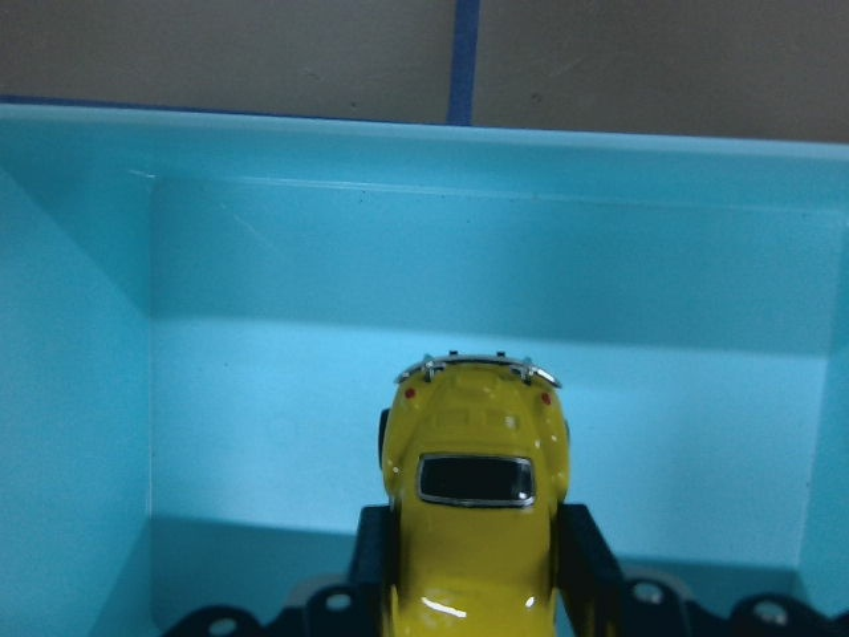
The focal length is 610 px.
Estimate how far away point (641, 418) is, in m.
0.270
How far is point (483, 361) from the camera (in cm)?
15.9
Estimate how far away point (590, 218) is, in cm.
26.1
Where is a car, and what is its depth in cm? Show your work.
Location: (472, 441)
Endpoints: (388, 494), (565, 494)
Span in the image = 565 - 388 = 177 px
True span ≈ 4.3 cm
Distance from the camera = focal length * true span / span in the image = 610 * 4.3 / 177 = 14.8 cm
